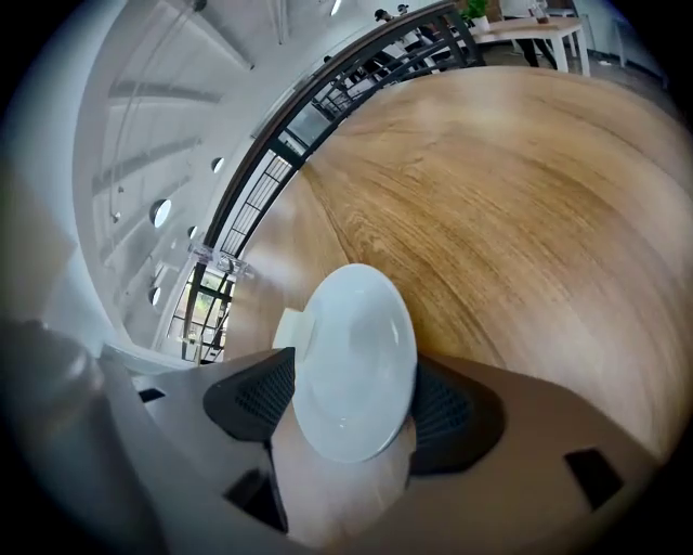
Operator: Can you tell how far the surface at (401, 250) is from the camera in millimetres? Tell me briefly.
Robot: The surface at (401, 250) sits 131 mm from the camera.
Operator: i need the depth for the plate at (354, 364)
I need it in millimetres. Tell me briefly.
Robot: In camera coordinates, the plate at (354, 364) has a depth of 103 mm.
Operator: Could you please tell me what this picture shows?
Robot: A gripper is holding a smooth, round object over a wooden surface in a bright room, seen through a wide-angle lens.
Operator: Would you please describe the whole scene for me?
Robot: A wide-angle view looks past a gripper with dark fingertips towards a large wood-grain surface, with a pale dish-like item held between the fingertips. Beyond it are a dark metal railing, a table with a green plant near it, and some people in the background. The ceiling is high and pale, and daylight comes in through a paned window.
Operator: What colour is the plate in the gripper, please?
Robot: White
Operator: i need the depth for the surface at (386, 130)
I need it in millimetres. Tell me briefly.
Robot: The distance between the lens and the surface at (386, 130) is 239 mm.
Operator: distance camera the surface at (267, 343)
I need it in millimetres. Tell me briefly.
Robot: From the lens, the surface at (267, 343) is about 227 mm away.
